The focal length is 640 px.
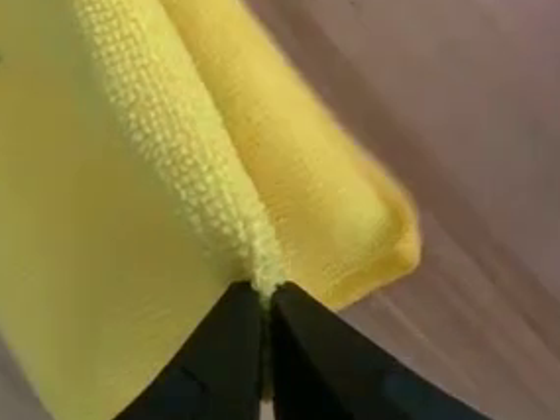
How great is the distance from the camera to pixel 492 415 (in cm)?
16.5

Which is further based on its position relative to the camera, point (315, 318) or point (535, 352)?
point (535, 352)

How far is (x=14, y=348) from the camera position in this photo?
0.523ft

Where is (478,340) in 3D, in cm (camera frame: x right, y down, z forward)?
(4.8, 3.2, 16.5)

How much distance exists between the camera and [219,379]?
70 millimetres

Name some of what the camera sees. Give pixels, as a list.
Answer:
- ridge [264, 283]

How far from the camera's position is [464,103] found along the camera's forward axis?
16.5 cm

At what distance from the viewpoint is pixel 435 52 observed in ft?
0.54

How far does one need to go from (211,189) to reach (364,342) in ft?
0.15

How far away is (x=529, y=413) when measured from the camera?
164 mm

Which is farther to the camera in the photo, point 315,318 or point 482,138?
point 482,138

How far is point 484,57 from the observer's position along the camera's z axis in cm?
16.5

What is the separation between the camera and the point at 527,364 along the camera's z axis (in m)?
0.16

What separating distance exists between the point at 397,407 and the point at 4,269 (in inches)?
4.83

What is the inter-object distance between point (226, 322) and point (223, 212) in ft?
0.11

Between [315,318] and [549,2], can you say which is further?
[549,2]

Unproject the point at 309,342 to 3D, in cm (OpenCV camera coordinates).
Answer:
(0.3, 1.7, 8.1)

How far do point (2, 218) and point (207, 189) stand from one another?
0.221 ft
